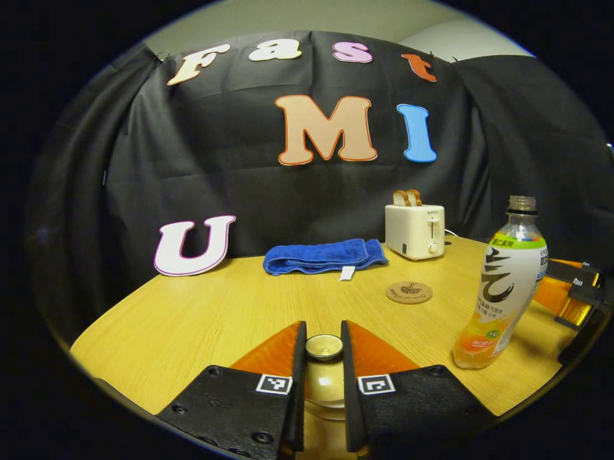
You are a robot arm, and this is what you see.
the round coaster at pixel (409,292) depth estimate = 34.5 cm
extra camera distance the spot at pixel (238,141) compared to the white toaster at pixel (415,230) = 15.3 cm
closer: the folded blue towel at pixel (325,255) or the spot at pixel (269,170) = The folded blue towel at pixel (325,255)
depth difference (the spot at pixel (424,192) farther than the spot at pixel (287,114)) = 11.0 cm
